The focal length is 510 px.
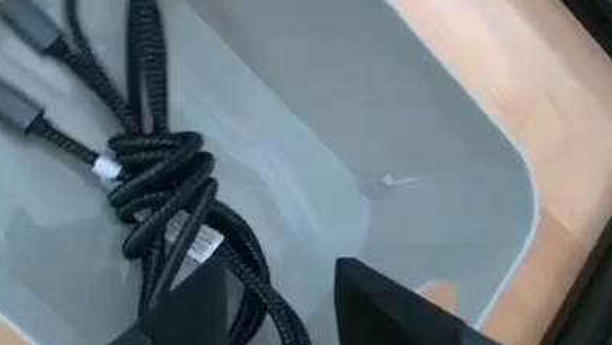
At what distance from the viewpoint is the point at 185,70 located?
0.213m

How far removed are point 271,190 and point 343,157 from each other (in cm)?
3.8

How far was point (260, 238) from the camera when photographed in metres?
0.217

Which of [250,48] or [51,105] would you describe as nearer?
[51,105]

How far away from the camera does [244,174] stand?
0.715ft

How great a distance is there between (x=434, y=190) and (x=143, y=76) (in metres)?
0.120

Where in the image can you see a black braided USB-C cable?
(155, 181)

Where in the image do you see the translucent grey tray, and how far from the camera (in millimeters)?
[438,149], 196 millimeters

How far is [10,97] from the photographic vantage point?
0.174m

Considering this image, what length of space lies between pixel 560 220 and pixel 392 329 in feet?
0.814

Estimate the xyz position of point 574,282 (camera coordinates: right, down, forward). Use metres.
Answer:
(0.142, 0.059, 0.293)

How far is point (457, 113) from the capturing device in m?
0.180

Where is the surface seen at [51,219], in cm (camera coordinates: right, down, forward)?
(-9.5, 1.7, 17.9)

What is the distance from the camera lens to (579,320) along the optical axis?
0.910ft

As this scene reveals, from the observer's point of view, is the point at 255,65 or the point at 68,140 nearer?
the point at 68,140

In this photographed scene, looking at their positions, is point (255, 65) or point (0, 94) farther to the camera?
point (255, 65)

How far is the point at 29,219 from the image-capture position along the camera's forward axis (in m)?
0.176

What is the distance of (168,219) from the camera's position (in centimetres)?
17.5

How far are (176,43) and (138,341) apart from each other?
17.0cm
